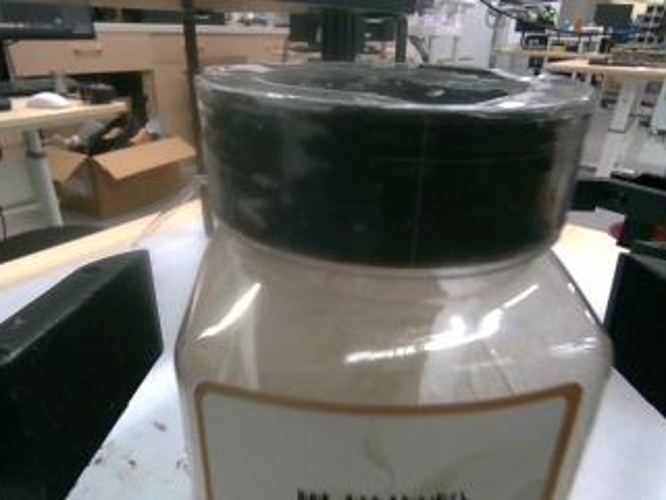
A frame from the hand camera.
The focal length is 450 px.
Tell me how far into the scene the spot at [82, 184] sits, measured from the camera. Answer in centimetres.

about 208.7cm

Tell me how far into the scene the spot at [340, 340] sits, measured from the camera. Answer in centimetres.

about 6.1cm

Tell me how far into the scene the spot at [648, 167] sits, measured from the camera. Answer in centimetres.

about 327.8cm

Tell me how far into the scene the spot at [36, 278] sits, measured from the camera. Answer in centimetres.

about 37.2cm

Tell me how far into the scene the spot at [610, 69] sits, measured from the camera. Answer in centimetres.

about 233.2cm

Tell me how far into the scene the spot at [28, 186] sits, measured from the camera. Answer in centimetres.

about 158.2cm

